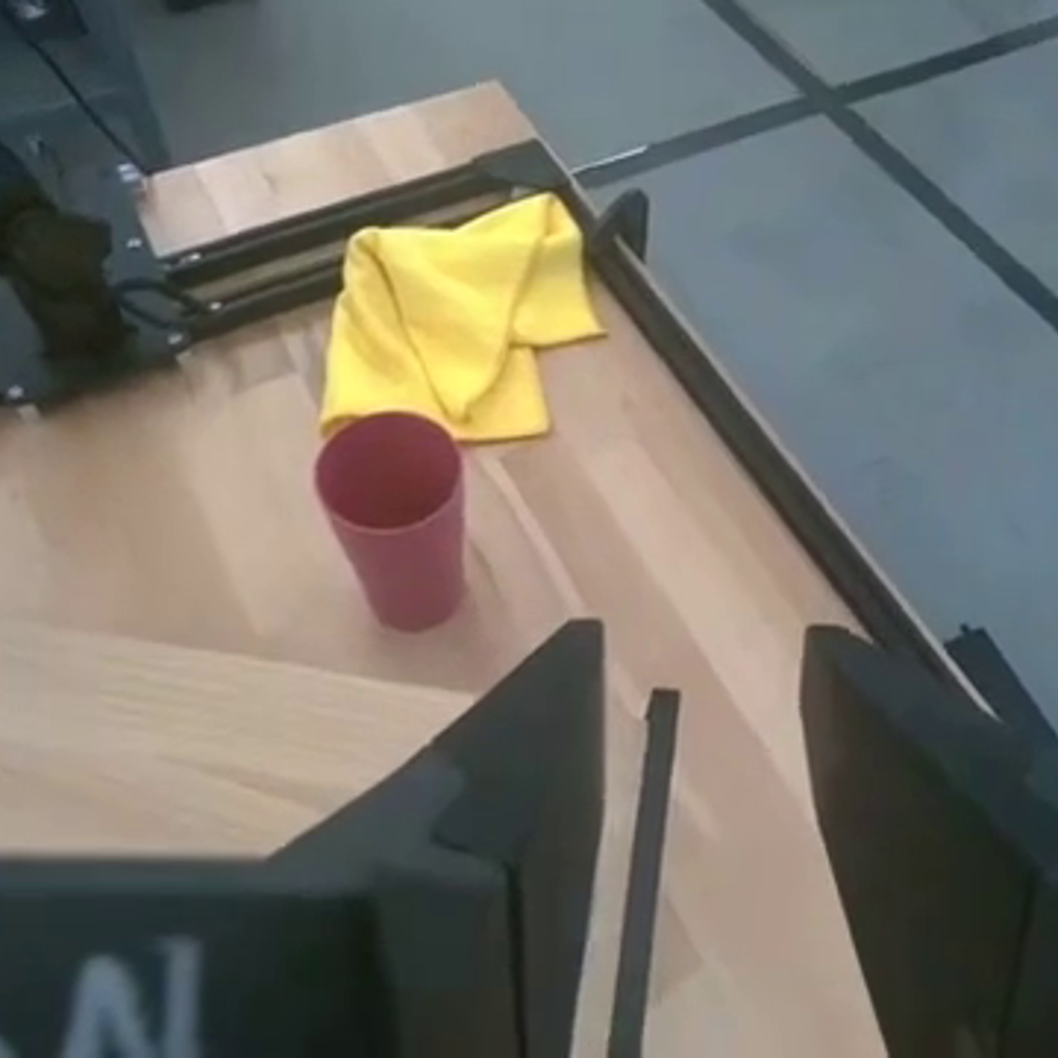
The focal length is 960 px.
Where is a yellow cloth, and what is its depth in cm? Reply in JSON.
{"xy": [468, 295], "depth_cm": 69.9}
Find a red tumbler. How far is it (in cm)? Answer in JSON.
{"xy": [389, 468], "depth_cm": 53.5}
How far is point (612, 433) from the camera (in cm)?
68.3
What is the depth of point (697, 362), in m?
0.702
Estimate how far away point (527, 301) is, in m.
0.729
